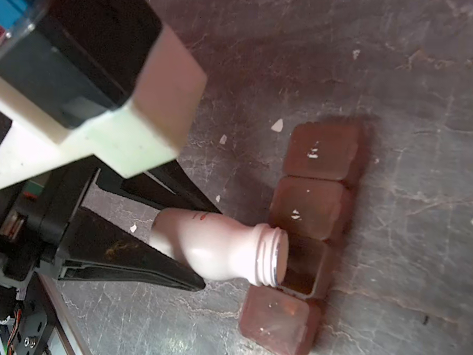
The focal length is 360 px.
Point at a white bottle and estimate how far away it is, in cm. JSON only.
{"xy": [224, 249], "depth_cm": 17.8}
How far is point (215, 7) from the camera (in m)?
0.32
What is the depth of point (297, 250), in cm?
18.6
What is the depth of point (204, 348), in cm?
24.0
